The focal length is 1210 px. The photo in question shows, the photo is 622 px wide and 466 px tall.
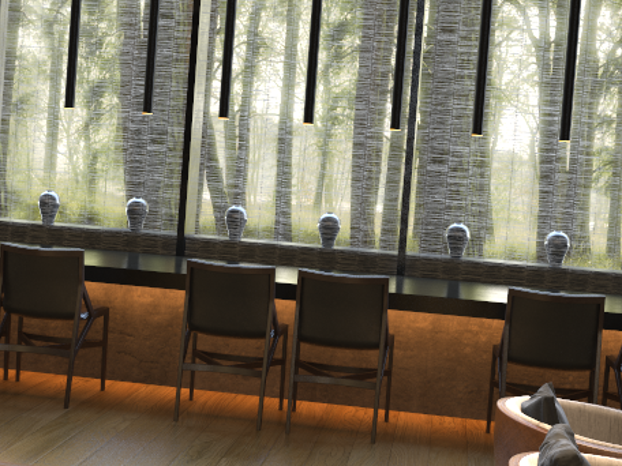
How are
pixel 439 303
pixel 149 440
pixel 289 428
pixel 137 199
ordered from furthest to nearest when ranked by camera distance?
1. pixel 137 199
2. pixel 439 303
3. pixel 289 428
4. pixel 149 440

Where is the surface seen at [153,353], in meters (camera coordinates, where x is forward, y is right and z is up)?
(7.02, -0.92, -0.70)

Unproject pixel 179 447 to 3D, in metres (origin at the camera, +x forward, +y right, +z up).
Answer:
(5.61, -0.61, -1.00)

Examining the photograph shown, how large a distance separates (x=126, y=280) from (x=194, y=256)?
161cm

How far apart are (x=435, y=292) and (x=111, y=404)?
6.13ft

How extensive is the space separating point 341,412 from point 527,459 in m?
3.41

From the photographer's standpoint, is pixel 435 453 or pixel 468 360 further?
pixel 468 360

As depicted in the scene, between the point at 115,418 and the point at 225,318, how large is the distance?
2.48ft

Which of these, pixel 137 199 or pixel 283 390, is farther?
pixel 137 199

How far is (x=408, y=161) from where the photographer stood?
26.2ft

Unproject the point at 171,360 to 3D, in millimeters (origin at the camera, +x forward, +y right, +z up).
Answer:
(7016, -816, -742)

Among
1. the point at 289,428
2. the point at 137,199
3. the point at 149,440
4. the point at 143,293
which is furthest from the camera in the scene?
the point at 137,199

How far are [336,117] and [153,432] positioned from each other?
15518 mm

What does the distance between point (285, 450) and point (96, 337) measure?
70.6 inches

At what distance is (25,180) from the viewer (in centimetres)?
2174

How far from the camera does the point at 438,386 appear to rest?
269 inches

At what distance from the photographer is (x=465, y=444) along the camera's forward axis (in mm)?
6185

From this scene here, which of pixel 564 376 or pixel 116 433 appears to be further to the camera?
pixel 564 376

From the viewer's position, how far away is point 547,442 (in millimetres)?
3350

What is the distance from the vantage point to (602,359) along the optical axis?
6736mm

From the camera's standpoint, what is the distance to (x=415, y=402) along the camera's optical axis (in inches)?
270

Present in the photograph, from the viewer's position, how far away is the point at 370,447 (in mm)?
5945

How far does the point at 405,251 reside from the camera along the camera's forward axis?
8.03 meters
